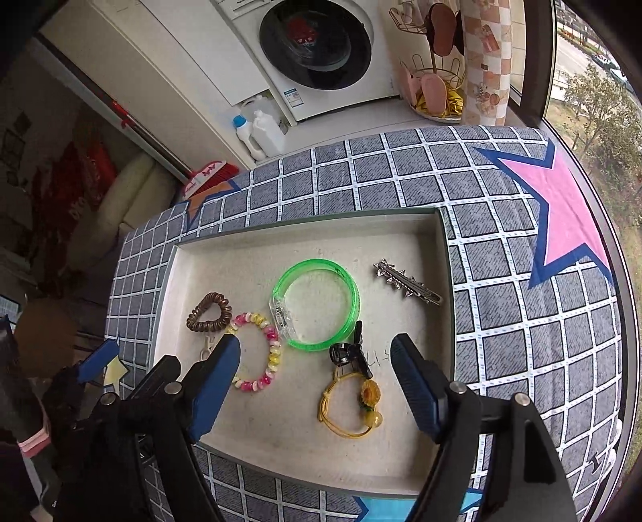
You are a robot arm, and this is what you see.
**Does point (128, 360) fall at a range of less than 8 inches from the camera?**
No.

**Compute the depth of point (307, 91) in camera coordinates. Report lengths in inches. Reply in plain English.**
It's 38 inches away.

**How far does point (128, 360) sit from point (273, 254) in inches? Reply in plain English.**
My estimate is 12 inches.

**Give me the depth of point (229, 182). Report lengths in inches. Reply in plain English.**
That's 12 inches.

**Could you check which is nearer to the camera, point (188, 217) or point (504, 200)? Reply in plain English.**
Point (504, 200) is the nearer one.

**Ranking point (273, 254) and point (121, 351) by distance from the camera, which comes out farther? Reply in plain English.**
Point (121, 351).

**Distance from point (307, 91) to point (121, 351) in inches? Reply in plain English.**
roughly 50 inches

